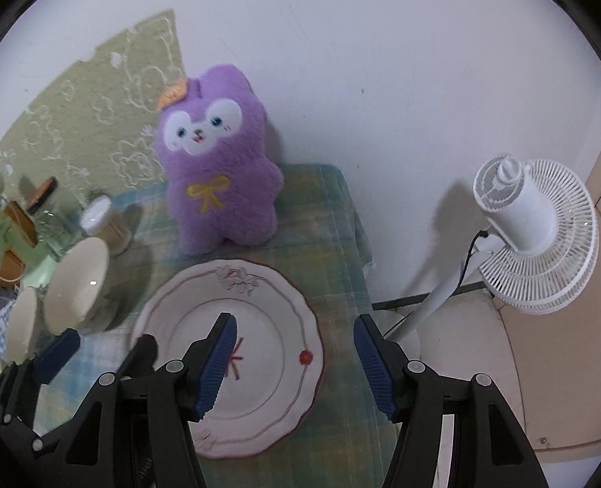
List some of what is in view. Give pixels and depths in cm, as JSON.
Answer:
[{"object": "green-blue plaid cloth", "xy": [328, 231], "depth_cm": 27.9}]

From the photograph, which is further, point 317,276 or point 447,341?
point 447,341

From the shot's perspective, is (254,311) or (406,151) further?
(406,151)

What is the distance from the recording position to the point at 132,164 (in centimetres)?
32.0

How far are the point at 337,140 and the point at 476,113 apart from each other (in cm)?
26.4

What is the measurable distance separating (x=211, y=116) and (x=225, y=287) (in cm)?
17.6

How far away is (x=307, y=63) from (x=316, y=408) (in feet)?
1.227

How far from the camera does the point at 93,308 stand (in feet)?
0.531

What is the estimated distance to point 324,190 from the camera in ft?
1.061

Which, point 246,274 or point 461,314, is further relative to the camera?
point 461,314

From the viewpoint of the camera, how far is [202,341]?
8.7cm

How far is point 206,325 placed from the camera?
0.211 metres

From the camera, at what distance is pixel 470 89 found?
260 mm

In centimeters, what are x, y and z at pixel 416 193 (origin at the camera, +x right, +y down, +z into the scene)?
(23.4, -10.3, 44.4)

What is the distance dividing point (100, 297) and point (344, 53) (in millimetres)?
391

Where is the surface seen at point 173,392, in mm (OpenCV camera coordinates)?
(-39, 45, 57)

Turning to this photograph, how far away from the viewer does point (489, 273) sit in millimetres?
342

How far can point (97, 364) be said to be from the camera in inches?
7.27
